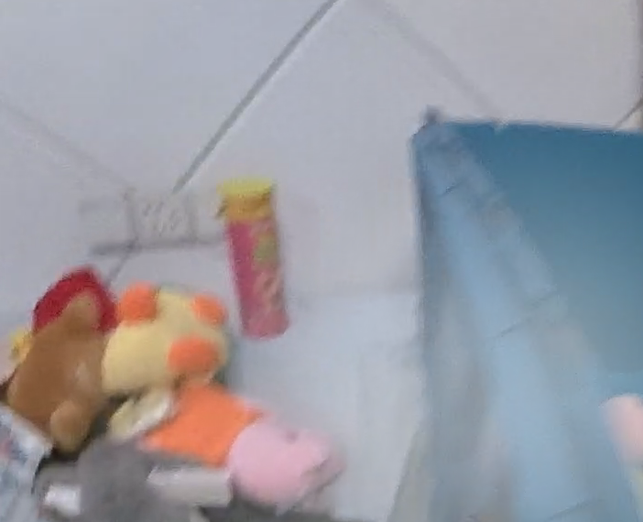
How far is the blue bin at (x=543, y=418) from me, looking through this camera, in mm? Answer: about 178 millimetres
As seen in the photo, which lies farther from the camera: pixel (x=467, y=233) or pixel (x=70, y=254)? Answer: pixel (x=70, y=254)
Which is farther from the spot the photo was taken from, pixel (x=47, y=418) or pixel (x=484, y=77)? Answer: pixel (x=484, y=77)
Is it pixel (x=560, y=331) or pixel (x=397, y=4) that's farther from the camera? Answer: pixel (x=397, y=4)
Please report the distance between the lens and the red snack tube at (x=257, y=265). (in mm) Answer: about 697 millimetres
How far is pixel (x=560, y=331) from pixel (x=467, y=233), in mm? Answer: about 112 millimetres
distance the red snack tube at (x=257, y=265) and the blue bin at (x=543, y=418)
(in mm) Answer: about 544 millimetres
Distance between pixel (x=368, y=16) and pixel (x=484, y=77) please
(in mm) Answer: about 177 millimetres
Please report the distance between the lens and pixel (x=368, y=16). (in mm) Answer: about 694 millimetres
